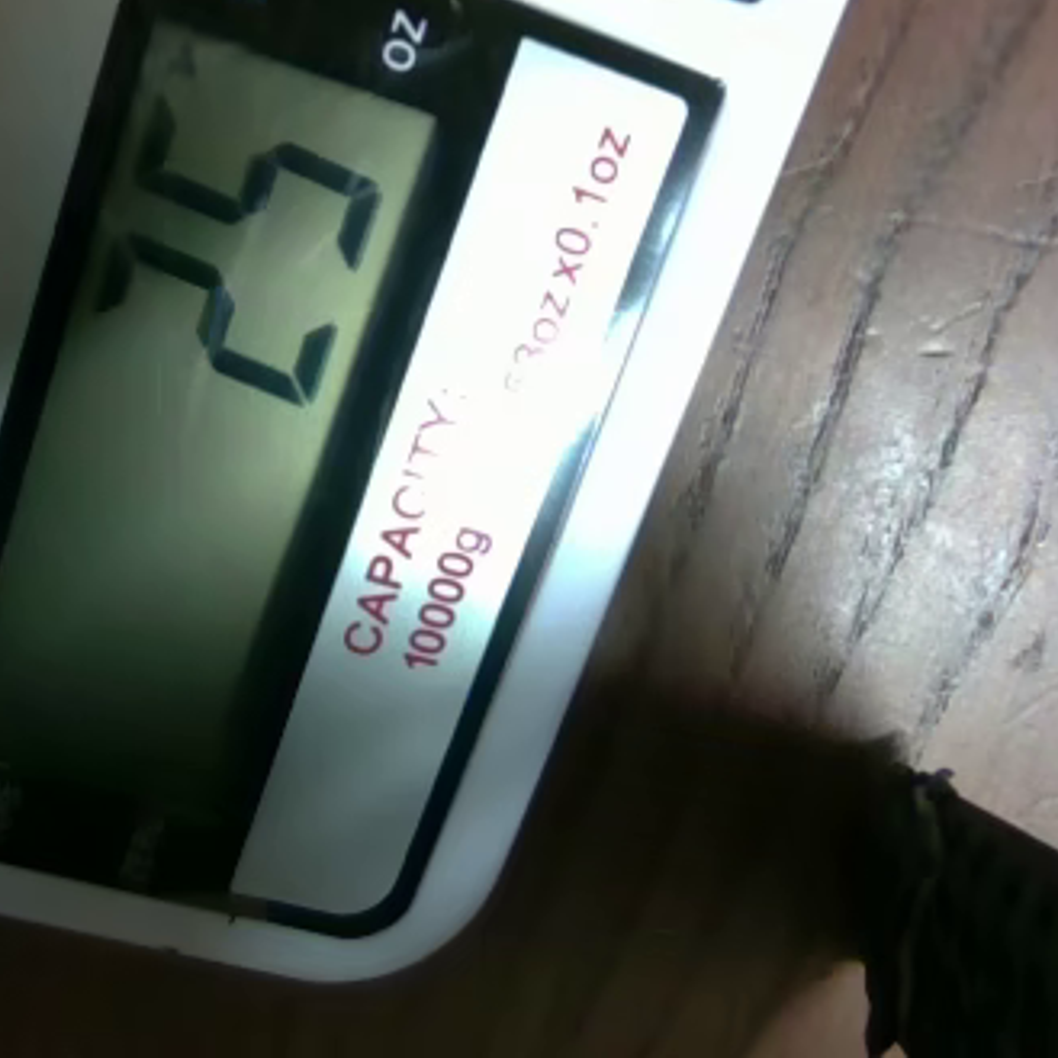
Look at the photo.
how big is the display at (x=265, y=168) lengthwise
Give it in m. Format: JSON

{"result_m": 0.053}

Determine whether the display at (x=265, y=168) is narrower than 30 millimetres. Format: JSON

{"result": true}

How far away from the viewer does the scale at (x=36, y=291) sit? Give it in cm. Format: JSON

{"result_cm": 7.0}

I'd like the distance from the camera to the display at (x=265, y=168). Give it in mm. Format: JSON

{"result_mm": 70}

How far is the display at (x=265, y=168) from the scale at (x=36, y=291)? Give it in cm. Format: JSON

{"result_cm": 1.7}

